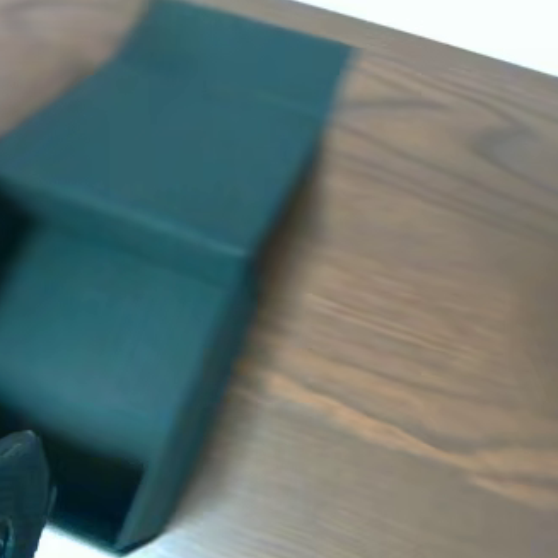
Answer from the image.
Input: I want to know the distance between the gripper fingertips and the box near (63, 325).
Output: 36.2 cm
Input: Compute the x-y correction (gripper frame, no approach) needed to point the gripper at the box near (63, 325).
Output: 18.2 cm left, 13.6 cm down
